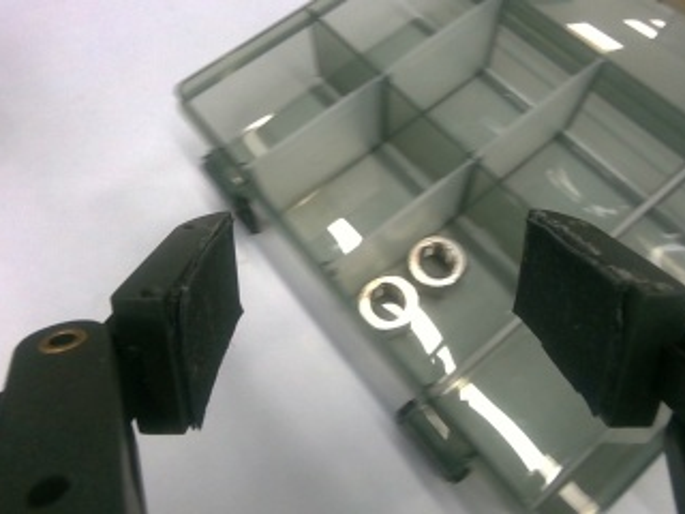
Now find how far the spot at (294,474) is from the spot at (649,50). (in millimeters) 245 mm
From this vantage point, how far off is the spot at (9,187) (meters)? 0.218 m
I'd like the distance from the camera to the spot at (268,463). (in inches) 6.4 in
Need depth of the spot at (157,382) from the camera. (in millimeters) 73 mm
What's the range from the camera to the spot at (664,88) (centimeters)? 21.0 cm
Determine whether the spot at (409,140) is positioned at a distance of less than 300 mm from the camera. Yes
